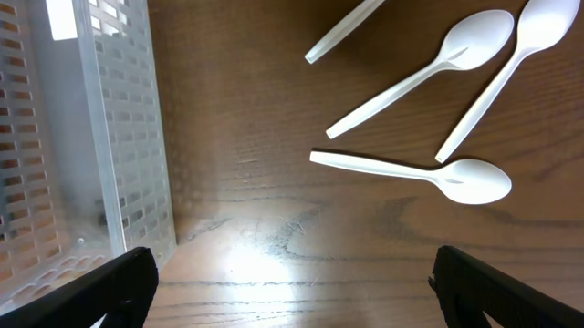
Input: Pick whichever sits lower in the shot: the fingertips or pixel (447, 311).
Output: Pixel (447, 311)
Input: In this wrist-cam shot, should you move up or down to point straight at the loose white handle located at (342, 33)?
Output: Up
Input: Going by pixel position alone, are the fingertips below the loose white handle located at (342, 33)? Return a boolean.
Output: True
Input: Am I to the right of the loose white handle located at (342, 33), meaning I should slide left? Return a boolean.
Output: False
